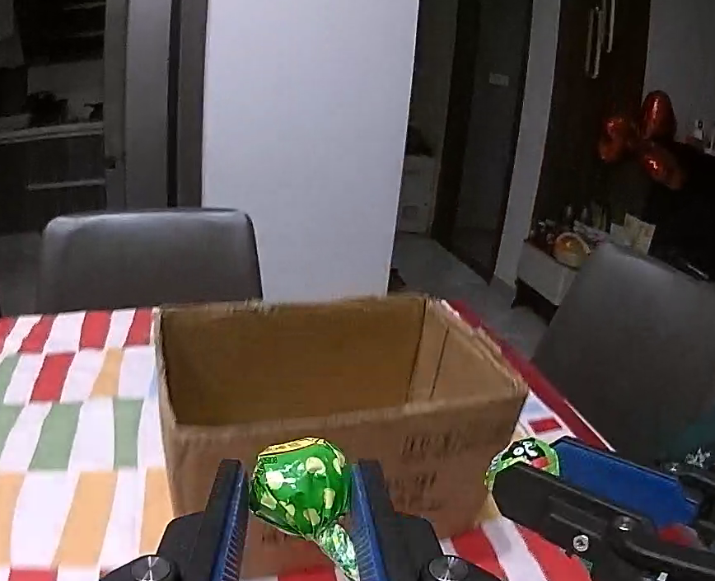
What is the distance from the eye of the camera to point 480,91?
10.533 ft

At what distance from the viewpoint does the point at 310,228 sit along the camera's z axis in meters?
1.507

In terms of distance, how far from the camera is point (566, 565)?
1.149ft

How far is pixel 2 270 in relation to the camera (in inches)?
97.11

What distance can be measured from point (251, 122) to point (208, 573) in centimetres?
138.2

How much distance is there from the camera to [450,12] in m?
3.263

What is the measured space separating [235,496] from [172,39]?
1424 millimetres

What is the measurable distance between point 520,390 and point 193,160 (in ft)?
4.030

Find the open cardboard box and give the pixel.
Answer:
[346,413]

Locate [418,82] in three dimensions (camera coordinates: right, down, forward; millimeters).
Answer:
(492, -1599, 3665)

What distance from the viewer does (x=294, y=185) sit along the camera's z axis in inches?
56.77

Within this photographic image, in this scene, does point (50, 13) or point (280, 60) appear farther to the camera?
point (50, 13)

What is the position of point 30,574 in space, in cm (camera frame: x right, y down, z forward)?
(-23.5, 20.4, 26.8)

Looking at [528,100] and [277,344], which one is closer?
[277,344]

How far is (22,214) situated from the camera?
2871mm

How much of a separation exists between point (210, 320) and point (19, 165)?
3.300 m

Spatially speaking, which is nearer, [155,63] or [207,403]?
[207,403]

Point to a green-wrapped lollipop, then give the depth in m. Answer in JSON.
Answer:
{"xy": [301, 495], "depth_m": 0.106}

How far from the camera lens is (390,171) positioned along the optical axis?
1508 mm
